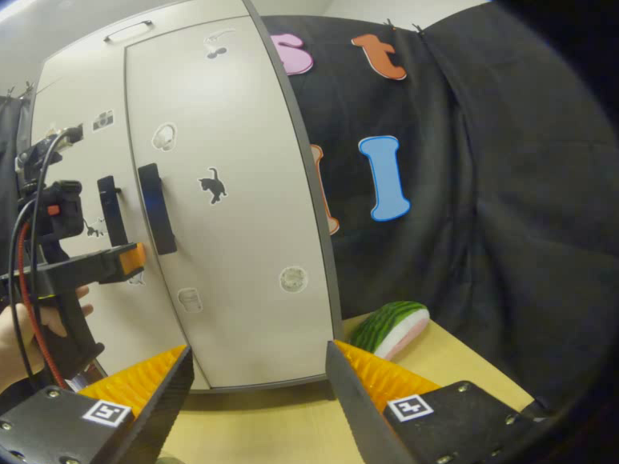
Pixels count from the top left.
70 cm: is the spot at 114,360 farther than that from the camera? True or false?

False

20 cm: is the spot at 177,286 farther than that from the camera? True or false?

True

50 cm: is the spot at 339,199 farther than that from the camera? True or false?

True

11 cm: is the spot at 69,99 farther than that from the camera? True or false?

True

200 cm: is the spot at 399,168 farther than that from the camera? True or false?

False

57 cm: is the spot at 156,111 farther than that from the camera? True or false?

False

